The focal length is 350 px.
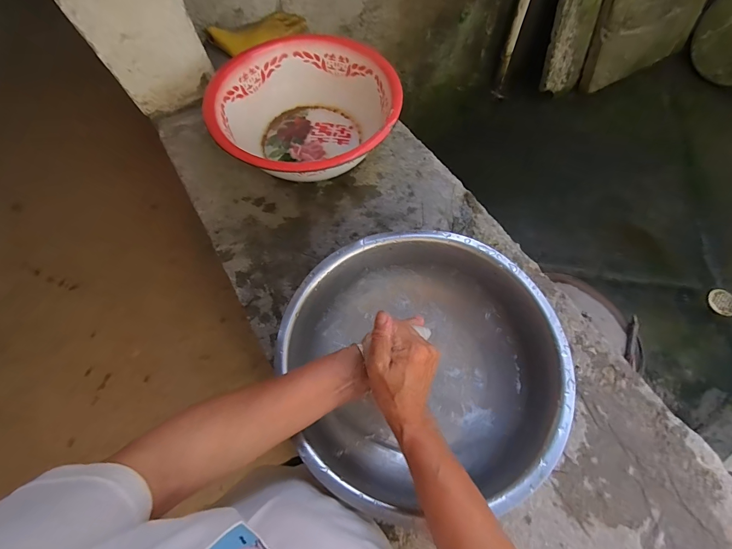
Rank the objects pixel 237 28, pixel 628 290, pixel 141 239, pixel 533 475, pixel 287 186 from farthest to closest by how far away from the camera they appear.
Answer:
pixel 141 239
pixel 628 290
pixel 237 28
pixel 287 186
pixel 533 475

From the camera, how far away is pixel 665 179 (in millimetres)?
1848

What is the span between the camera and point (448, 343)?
1.752 ft

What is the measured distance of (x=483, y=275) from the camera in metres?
0.51

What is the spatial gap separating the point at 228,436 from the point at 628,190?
2295mm

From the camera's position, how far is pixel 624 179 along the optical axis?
1938mm

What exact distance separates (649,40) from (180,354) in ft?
9.07

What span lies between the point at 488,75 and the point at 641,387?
1767 millimetres

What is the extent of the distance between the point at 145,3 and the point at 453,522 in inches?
35.32

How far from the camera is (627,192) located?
1893 millimetres

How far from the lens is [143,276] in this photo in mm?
1548

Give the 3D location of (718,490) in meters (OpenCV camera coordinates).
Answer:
(0.478, 0.293, 0.477)

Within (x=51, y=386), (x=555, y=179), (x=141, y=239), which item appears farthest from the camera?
(x=555, y=179)

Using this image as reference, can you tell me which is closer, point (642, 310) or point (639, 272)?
point (642, 310)

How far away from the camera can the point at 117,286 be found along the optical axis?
154.3 centimetres

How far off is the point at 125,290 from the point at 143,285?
85 millimetres

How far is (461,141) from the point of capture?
6.733 feet

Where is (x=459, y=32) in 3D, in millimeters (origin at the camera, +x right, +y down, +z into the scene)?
(382, -991, 1439)

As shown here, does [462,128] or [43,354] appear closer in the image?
[43,354]

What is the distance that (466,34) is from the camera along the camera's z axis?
1477 mm

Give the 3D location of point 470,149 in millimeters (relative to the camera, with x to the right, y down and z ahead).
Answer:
(558, -669, 1881)

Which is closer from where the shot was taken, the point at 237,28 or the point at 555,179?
the point at 237,28

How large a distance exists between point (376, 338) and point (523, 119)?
2099 millimetres
